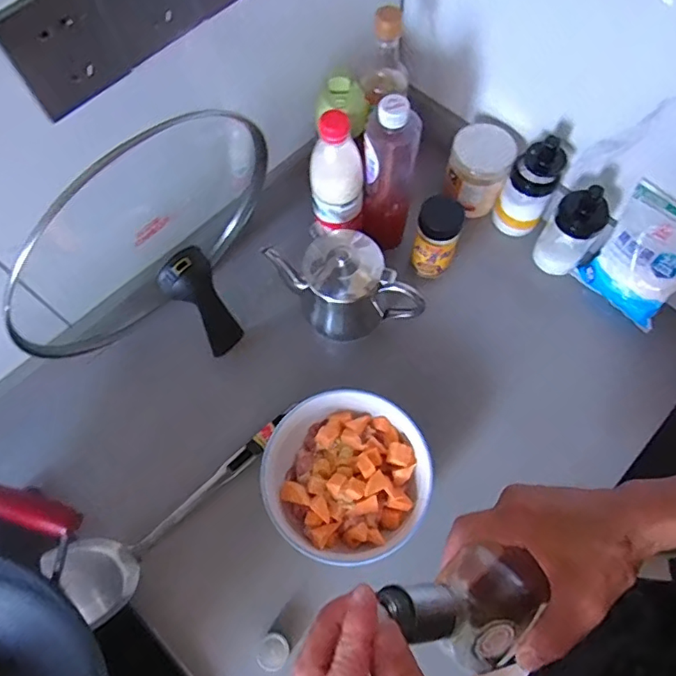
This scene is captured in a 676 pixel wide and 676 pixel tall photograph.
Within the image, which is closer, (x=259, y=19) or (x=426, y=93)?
(x=259, y=19)

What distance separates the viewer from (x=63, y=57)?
434 mm

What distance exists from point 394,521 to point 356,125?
18.85 inches

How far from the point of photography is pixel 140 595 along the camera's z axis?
0.583 m

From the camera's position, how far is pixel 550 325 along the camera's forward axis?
0.835 metres

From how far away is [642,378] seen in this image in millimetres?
794

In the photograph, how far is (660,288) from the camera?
2.150ft

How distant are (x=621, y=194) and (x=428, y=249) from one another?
10.20 inches

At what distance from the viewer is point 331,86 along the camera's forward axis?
2.138 ft

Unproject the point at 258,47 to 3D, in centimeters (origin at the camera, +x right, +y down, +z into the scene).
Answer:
(-10.6, -38.8, 71.0)

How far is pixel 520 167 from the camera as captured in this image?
0.672m

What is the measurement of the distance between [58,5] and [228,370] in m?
0.564

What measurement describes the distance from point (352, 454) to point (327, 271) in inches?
8.38

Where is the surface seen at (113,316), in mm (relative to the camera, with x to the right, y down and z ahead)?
(-259, -24, 614)

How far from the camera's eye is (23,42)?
408 mm

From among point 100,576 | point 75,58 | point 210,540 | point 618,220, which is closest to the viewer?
point 75,58

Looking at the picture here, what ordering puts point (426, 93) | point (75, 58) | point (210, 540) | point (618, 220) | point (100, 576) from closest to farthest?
point (75, 58)
point (100, 576)
point (210, 540)
point (618, 220)
point (426, 93)

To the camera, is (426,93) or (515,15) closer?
(515,15)

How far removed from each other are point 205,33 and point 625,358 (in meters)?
0.744

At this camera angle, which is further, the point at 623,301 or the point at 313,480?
the point at 623,301

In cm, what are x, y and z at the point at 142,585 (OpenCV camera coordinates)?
(-21.9, 27.8, 58.8)

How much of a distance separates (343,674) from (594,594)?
6.95 inches

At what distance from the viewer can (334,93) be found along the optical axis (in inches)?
25.77
